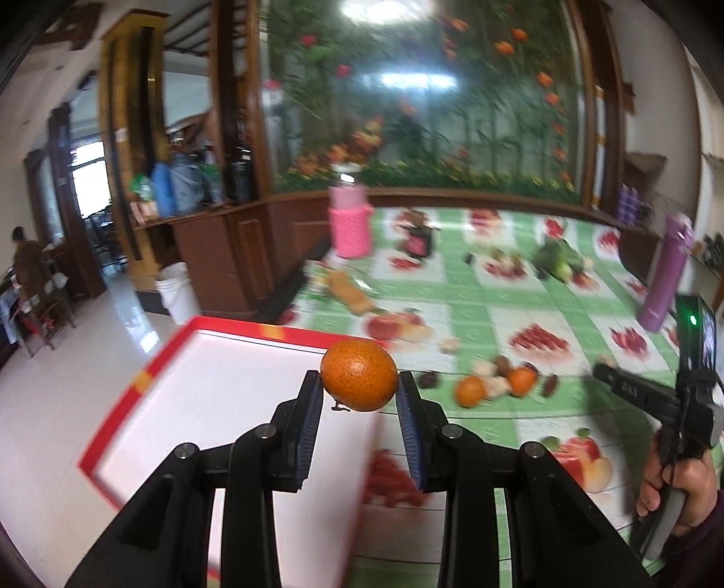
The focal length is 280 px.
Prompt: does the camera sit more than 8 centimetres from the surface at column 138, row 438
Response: Yep

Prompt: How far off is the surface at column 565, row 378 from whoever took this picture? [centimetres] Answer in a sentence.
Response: The estimated depth of the surface at column 565, row 378 from the camera is 25.7 centimetres.

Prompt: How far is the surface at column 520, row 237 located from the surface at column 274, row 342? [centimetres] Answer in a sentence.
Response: A string stretched from the surface at column 520, row 237 to the surface at column 274, row 342 would measure 59.9 centimetres.

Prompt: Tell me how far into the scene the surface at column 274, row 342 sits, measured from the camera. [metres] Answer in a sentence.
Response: The range from the camera to the surface at column 274, row 342 is 0.322 metres.

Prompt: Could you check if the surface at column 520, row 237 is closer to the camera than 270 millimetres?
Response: Nope

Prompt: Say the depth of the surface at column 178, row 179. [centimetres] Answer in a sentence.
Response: Relative to the camera, the surface at column 178, row 179 sits at a depth of 116.5 centimetres.

